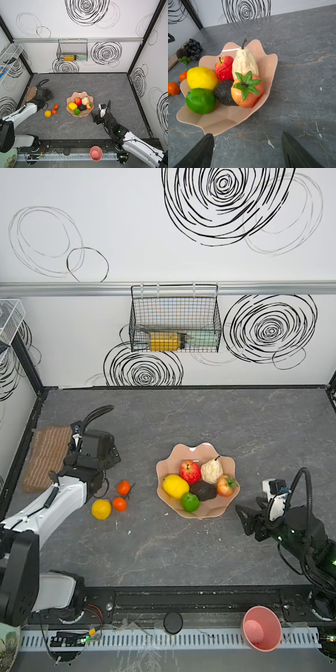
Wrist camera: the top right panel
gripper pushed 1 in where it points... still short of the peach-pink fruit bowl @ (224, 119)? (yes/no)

yes

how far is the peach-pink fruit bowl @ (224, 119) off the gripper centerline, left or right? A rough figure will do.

2 in to the left

